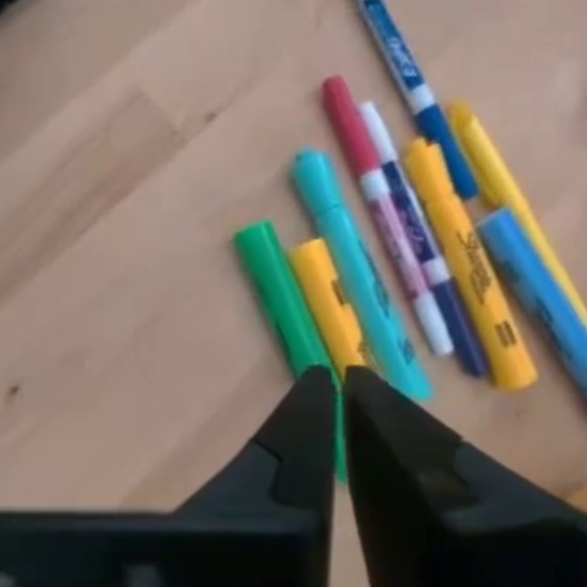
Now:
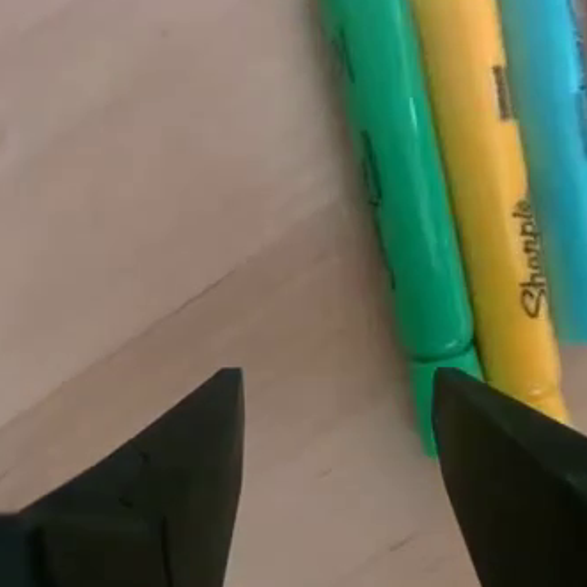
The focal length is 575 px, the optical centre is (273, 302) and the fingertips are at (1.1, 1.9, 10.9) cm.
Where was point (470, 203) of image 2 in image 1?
[336, 349]
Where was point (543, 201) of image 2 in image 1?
[371, 340]
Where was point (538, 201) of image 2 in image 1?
[369, 341]
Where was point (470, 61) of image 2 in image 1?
[320, 280]
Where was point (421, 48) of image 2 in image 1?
[296, 278]
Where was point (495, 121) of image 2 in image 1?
[337, 305]
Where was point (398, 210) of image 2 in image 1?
[299, 356]
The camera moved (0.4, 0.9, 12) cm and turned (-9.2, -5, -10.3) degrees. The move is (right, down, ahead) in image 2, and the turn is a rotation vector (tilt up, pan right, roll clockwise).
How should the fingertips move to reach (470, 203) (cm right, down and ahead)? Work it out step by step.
Match in image 1: (336, 349)
Lens distortion: small
Corrected for the turn = (336, 349) rotated by (9.2, 5, 10.3) degrees = (386, 272)
Disparity in x = 386 − 470 = -84 px
Pixels from centre = 386 − 273 = 113 px
Depth = (focal length × move right − pixels from centre × move ahead) / disparity = (575 × 0.4 − 113 × 12) / (-84) = (230 − 1356) / (-84) = -1126 / (-84) = 13.4 cm
Right of the camera = (x − centre x) × depth / focal length = (470 − 273) × 13.4 / 575 = 4.6 cm
Down from the camera = (y − centre y) × depth / focal length = (203 − 302) × 13.4 / 575 = -2.3 cm
From the fingertips = (right, down, depth) − fingertips = (4.6, -2.3, 13.4) − (1.1, 1.9, 10.9) = (3.5, -4.2, 2.5) cm
Between the fingers? no
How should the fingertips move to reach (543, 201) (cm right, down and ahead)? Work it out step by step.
Match in image 1: (371, 340)
Lens distortion: small
Corrected for the turn = (371, 340) rotated by (9.2, 5, 10.3) degrees = (423, 270)
Disparity in x = 423 − 543 = -120 px
Pixels from centre = 423 − 273 = 150 px
Depth = (focal length × move right − pixels from centre × move ahead) / disparity = (575 × 0.4 − 150 × 12) / (-120) = (230 − 1800) / (-120) = -1570 / (-120) = 13.1 cm
Right of the camera = (x − centre x) × depth / focal length = (543 − 273) × 13.1 / 575 = 6.2 cm
Down from the camera = (y − centre y) × depth / focal length = (201 − 302) × 13.1 / 575 = -2.3 cm
From the fingertips = (right, down, depth) − fingertips = (6.2, -2.3, 13.1) − (1.1, 1.9, 10.9) = (5.1, -4.2, 2.2) cm
Between the fingers? no
